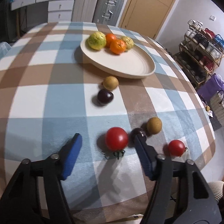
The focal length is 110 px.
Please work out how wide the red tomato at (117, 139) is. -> 3.2 centimetres
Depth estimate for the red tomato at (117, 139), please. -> 13.2 centimetres
